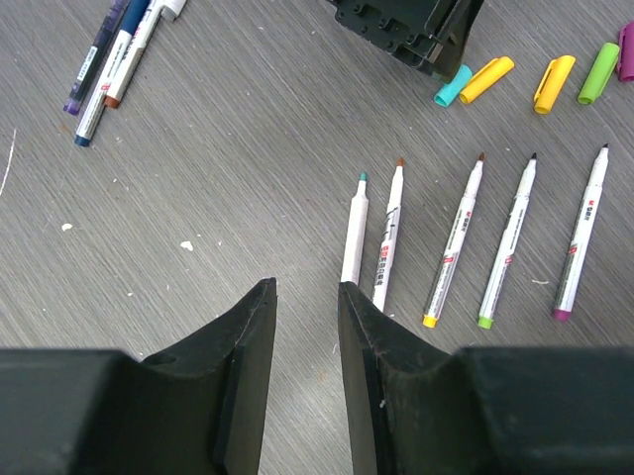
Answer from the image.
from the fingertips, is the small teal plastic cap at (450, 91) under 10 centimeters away no
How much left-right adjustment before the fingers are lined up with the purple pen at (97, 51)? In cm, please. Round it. left: 17
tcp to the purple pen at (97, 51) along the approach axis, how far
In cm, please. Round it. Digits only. 24
